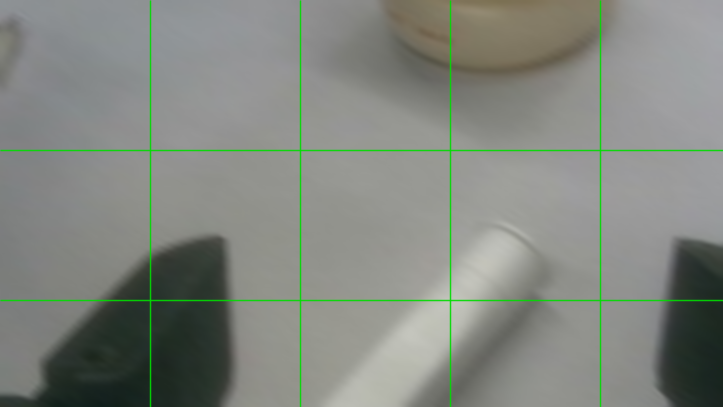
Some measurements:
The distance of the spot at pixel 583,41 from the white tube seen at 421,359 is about 177 mm.
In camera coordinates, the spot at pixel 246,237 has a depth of 241 mm.
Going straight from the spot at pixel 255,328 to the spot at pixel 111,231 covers 79 mm.
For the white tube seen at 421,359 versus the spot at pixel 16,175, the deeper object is the spot at pixel 16,175.
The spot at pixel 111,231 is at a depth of 254 mm.
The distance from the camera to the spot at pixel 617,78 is 266 mm.
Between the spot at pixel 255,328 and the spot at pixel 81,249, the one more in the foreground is the spot at pixel 255,328.
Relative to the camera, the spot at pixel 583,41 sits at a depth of 285 mm.
